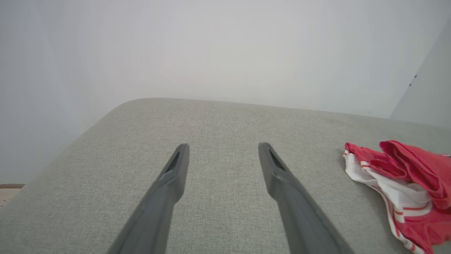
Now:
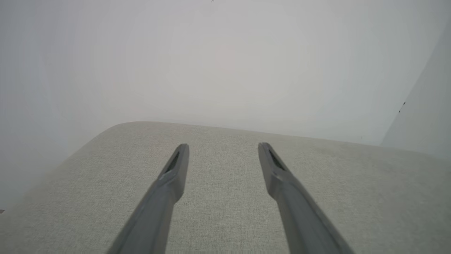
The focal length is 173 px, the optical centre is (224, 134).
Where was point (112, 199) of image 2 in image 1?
[134, 163]
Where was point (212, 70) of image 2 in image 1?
[219, 44]
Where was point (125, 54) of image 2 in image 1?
[130, 30]
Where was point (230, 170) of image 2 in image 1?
[242, 137]
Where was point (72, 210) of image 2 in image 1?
[97, 172]
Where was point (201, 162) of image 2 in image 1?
[213, 131]
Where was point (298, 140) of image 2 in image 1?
[307, 112]
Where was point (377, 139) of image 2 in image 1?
[386, 113]
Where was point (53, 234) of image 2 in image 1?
[82, 192]
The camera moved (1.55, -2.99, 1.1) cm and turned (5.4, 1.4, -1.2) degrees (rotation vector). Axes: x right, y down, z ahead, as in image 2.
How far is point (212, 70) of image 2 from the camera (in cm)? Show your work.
Match in image 1: (219, 44)
Lens distortion: small
Without the rotation = (219, 44) rotated by (-5.4, -1.4, 1.2) degrees = (217, 64)
Shift in y = 64 - 70 = -6 px, too small to triangulate
Depth: about 59.5 cm
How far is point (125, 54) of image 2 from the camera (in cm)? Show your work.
Match in image 1: (130, 30)
Lens distortion: small
Without the rotation = (130, 30) rotated by (-5.4, -1.4, 1.2) degrees = (131, 48)
Shift in x = 131 - 125 = 6 px, too small to triangulate
Depth: about 56.8 cm
